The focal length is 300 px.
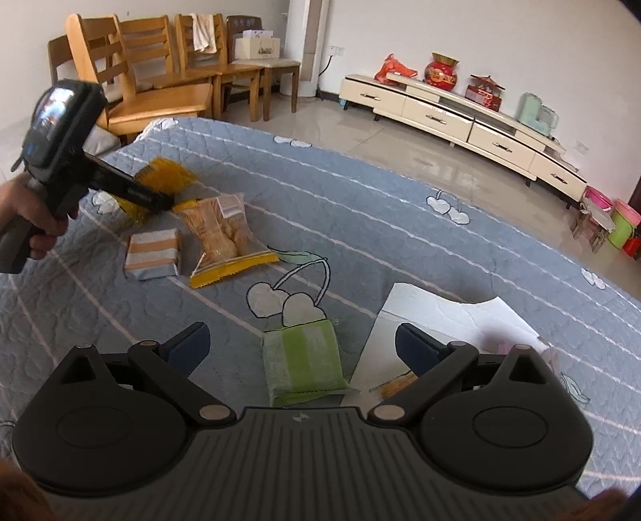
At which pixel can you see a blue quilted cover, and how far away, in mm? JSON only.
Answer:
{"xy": [360, 207], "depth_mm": 347}

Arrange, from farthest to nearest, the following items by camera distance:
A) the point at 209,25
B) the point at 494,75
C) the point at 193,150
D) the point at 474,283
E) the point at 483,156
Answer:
the point at 483,156
the point at 494,75
the point at 209,25
the point at 193,150
the point at 474,283

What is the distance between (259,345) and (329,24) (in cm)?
296.8

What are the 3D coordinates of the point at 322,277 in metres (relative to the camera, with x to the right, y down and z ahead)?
(0.012, 0.011, 0.257)

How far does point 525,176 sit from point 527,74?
91.4 cm

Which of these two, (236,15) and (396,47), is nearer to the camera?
(236,15)

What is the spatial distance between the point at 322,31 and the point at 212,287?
9.243ft

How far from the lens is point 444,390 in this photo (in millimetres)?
68

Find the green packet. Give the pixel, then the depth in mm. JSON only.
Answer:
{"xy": [303, 367], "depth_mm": 178}

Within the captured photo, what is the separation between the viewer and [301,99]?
2443 millimetres

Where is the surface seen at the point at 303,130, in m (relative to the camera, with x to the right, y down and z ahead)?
(-0.033, -0.904, 1.910)

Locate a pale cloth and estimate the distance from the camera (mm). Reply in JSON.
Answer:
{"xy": [202, 31], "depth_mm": 1393}

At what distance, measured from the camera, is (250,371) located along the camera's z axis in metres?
0.188

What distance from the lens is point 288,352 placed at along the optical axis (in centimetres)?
18.6

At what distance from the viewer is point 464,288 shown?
0.878ft

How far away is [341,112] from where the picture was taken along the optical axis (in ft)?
7.722

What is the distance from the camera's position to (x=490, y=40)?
5.171ft

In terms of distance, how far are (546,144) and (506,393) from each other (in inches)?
103.82

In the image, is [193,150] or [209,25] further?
[209,25]

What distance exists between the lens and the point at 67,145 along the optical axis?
0.152 m
